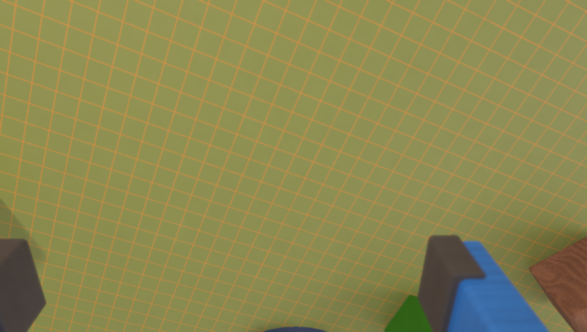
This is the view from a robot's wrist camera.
Along the camera's viewing axis, the spot at (93, 161) is 172 millimeters out.
Straight-line distance, the spot at (269, 61) to the spot at (396, 286): 134 millimeters.
How much farther the spot at (284, 258) is than the spot at (269, 61) from the camera: 45 millimeters.
